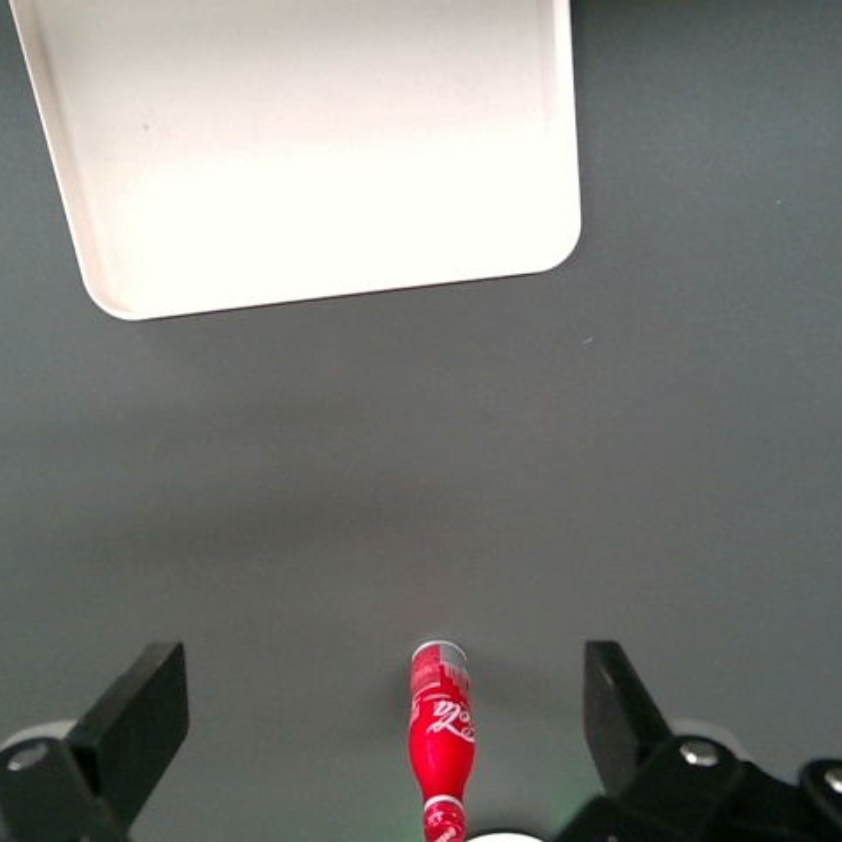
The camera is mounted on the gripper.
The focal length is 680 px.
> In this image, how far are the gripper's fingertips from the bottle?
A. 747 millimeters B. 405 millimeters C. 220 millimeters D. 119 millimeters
B
